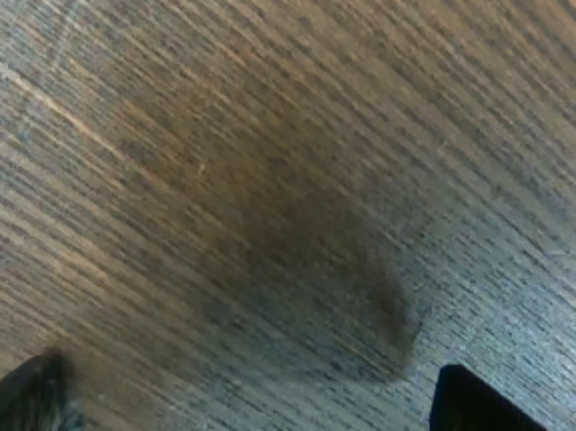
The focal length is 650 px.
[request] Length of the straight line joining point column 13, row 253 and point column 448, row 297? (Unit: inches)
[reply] about 2.6 in
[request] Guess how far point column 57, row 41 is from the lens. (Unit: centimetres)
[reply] about 8.1 cm
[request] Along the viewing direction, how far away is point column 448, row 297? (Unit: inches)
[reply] about 4.1 in
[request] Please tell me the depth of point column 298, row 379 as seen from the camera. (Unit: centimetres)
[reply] about 10.4 cm
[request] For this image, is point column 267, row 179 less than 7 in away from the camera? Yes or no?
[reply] yes
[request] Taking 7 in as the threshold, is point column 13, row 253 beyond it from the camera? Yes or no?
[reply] no
